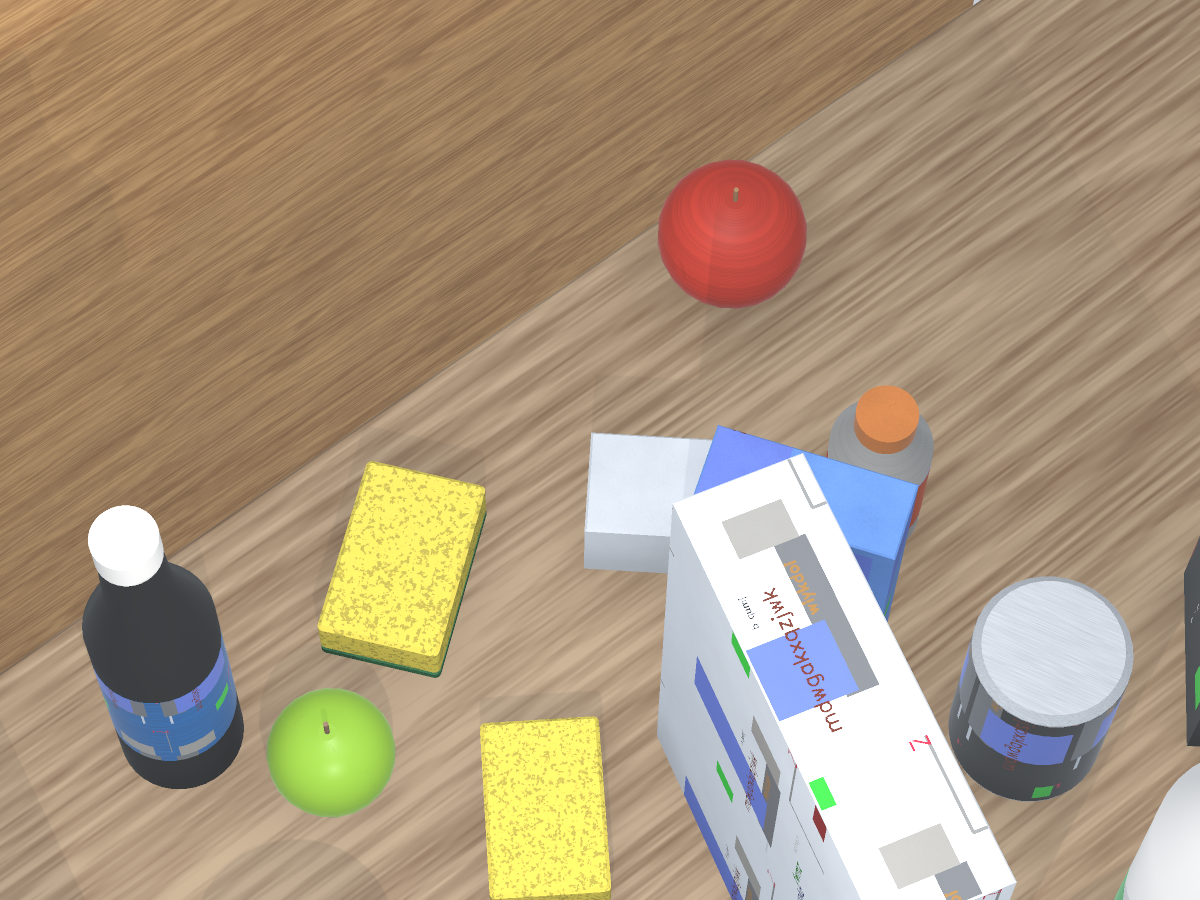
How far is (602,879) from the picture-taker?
60.25 inches

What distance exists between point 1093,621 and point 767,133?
1.148 meters

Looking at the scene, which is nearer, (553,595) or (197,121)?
(553,595)

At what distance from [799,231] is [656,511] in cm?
17.0

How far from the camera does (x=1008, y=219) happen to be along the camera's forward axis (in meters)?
1.716

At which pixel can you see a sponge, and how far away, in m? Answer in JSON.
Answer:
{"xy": [402, 569], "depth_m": 1.594}

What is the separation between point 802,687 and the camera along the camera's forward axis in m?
1.310

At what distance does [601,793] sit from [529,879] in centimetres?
5.4

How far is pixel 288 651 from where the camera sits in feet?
5.277

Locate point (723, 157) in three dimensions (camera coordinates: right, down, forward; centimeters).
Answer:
(9.7, -23.0, 257.5)

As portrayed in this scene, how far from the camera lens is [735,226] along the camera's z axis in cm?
163.5

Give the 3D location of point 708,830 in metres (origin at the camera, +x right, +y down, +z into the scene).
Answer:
(0.051, 0.180, 1.548)

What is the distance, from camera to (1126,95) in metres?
1.750

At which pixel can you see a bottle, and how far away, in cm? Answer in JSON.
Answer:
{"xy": [159, 656], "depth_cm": 144.1}

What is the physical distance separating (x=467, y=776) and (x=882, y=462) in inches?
9.87

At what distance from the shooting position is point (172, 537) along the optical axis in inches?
95.89

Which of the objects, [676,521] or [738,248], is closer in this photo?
[676,521]

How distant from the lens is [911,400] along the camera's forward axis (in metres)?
1.549

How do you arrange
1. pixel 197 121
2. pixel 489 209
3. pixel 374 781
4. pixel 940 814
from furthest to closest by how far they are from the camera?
pixel 489 209
pixel 197 121
pixel 374 781
pixel 940 814
